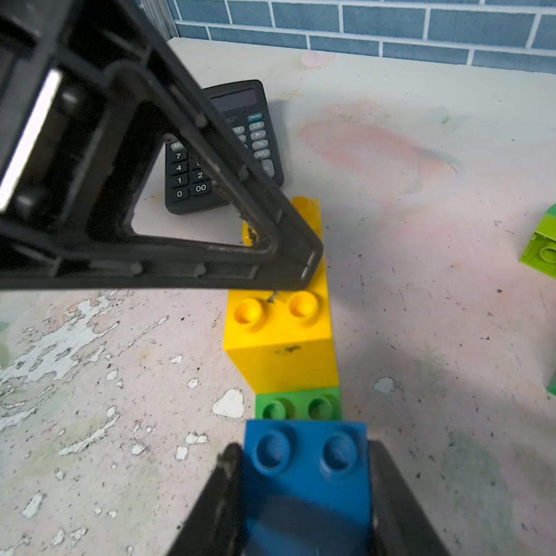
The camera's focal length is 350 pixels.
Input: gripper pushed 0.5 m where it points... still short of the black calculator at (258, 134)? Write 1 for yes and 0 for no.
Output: 0
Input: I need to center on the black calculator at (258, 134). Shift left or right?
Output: Left
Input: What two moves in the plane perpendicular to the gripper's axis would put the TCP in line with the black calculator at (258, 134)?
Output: Left: 0.045 m; up: 0.033 m
